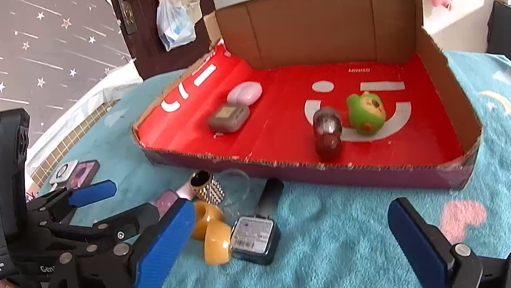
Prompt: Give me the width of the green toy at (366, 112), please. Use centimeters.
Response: About 3.8 centimeters

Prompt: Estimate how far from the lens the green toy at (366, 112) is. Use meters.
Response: About 0.225 meters

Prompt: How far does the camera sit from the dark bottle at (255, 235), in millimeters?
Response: About 162 millimeters

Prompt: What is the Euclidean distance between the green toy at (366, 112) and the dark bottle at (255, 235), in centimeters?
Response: About 15.4 centimeters

